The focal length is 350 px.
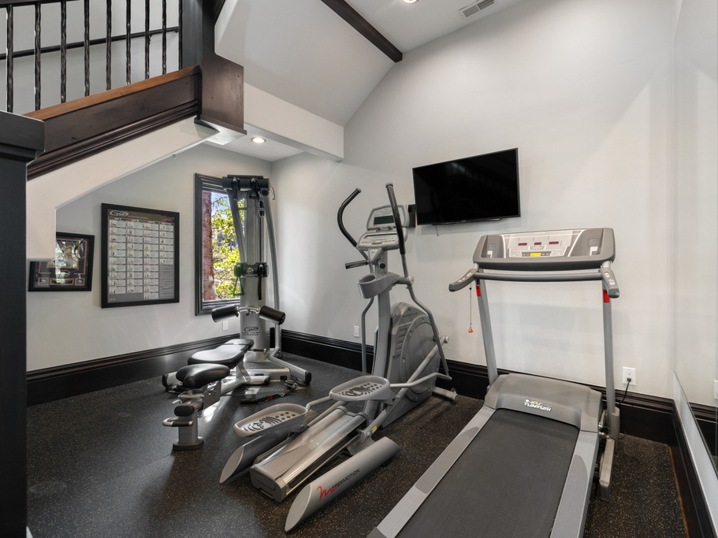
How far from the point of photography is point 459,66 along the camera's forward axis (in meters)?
3.14

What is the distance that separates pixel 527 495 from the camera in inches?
58.7

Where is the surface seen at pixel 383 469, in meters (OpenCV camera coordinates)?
(0.15, 1.17, 2.04)

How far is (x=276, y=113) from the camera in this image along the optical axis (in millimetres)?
3338

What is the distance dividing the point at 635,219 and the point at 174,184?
14.6 feet

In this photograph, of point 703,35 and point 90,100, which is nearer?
point 703,35

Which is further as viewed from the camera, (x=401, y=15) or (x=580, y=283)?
(x=401, y=15)

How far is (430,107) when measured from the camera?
333cm

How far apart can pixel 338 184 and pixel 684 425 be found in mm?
3555

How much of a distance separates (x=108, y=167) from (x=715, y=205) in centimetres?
302

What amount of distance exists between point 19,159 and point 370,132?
12.1ft

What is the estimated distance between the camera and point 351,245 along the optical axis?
13.2 feet

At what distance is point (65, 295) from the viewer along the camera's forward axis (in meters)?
3.39

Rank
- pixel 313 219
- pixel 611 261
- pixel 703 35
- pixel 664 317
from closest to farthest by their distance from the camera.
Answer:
1. pixel 703 35
2. pixel 611 261
3. pixel 664 317
4. pixel 313 219

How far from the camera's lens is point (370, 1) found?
2.87 m

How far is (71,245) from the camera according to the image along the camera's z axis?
11.2 ft

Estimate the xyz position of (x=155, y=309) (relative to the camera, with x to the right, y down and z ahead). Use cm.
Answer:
(-225, 45, 398)

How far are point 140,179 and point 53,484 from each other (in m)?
2.95

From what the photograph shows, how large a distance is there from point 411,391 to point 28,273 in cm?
354

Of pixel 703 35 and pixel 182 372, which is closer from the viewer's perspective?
pixel 703 35

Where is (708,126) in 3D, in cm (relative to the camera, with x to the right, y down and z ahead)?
(140, -57, 135)

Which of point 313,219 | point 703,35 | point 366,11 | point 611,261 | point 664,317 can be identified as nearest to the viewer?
point 703,35

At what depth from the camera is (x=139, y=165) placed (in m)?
2.37
